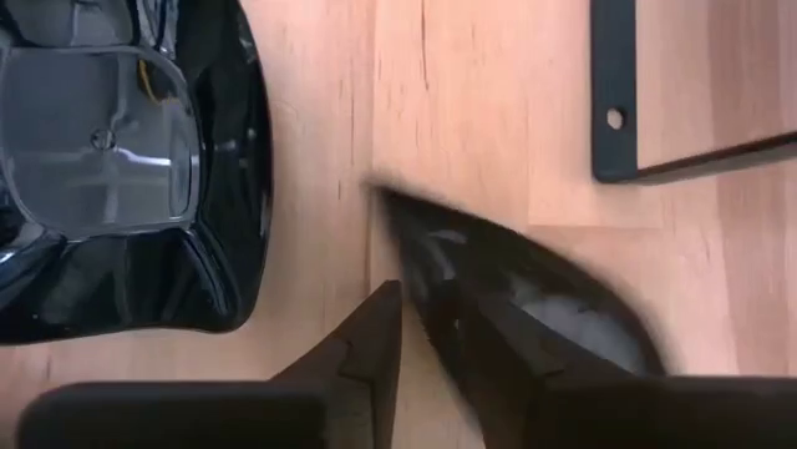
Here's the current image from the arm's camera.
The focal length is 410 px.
- How far do the arm's fingertips sit from the teardrop plate seen at 536,293? [m]
- 0.027 m
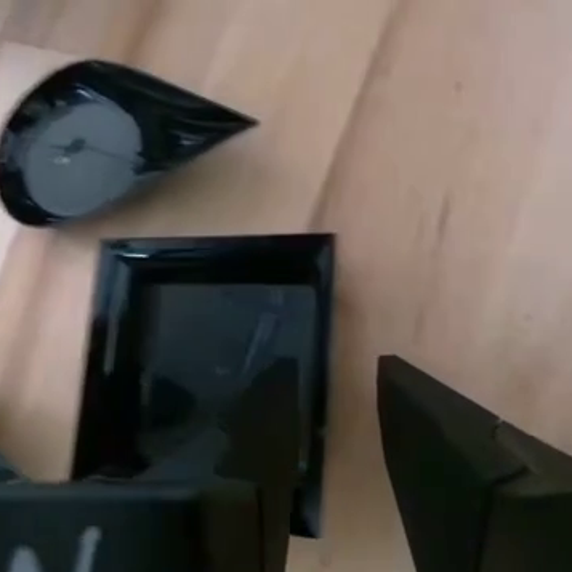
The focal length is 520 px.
- How far do the arm's fingertips sit from the square plate seen at 197,346? [m]
- 0.042 m
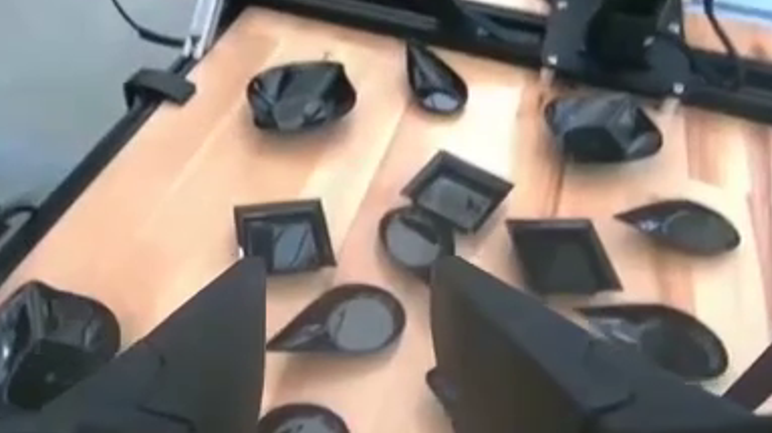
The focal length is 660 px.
- How far do the arm's fingertips sit from the leaf-shaped plate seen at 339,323? [m]
- 0.298 m
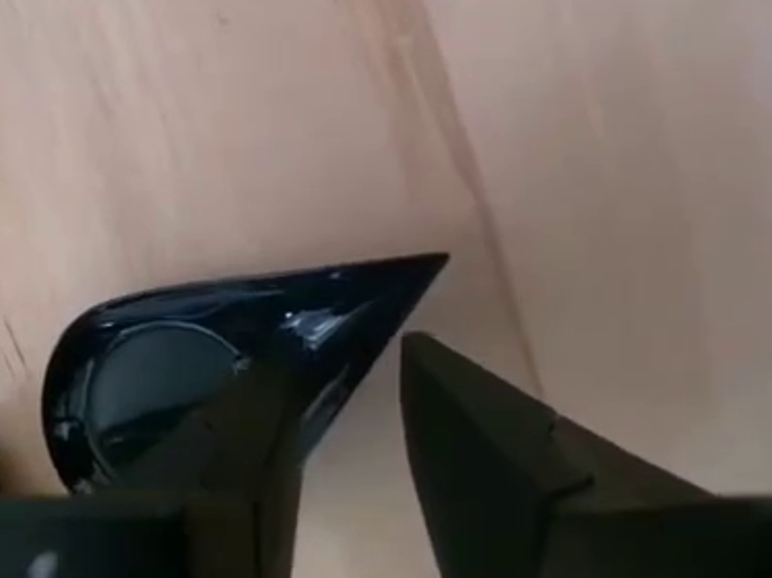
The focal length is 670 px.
- How far do the arm's fingertips sit from the teardrop plate seen at 153,380? [m]
- 0.033 m
